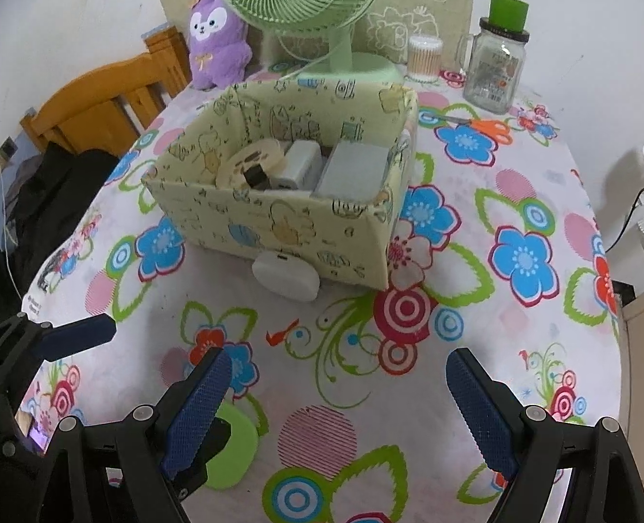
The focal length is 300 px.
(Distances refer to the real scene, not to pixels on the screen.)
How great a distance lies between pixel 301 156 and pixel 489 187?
0.198 metres

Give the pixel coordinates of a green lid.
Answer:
(508,13)

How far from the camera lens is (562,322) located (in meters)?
0.195

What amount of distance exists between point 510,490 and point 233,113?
34.3 centimetres

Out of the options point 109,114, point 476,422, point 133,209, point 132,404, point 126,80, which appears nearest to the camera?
point 476,422

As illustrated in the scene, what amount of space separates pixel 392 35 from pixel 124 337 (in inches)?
23.35

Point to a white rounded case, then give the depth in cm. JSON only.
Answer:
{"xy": [287, 275], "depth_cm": 20.9}

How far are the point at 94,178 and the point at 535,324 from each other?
1.080 metres

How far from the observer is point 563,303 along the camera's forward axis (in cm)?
20.3

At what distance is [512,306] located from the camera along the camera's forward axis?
21.1 cm

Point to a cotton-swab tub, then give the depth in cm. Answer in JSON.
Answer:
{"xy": [424, 59], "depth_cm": 36.4}

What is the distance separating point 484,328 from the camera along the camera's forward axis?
20.7 cm

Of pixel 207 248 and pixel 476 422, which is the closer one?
pixel 476 422

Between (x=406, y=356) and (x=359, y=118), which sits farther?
(x=359, y=118)

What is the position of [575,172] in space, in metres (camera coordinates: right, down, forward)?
(0.340, -0.126, 0.278)

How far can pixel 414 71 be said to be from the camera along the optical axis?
15.42 inches

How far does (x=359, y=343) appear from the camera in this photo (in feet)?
0.714

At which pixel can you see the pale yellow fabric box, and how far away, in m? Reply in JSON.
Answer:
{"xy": [282, 226], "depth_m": 0.183}

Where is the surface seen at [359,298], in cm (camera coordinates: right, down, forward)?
(3.0, 3.0, 23.6)

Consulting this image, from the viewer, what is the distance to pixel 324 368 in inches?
8.32

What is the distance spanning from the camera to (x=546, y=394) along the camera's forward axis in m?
0.170
